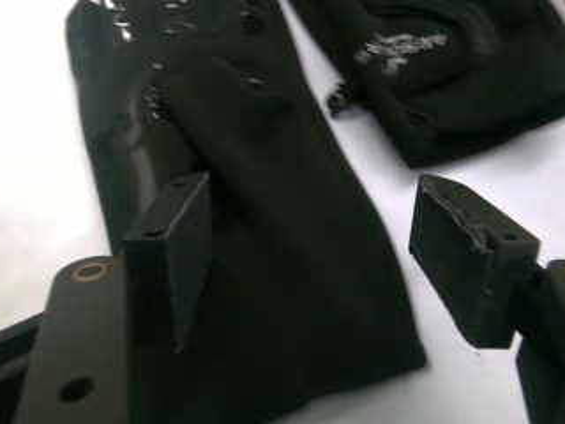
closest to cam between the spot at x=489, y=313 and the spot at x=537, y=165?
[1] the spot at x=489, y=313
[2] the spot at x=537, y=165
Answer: 1
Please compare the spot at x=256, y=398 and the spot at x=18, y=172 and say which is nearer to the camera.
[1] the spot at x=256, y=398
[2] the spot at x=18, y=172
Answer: 1
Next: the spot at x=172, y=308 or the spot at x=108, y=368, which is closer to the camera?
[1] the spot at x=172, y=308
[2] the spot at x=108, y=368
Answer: 2
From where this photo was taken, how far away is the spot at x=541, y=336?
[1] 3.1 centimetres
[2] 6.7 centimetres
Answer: 2
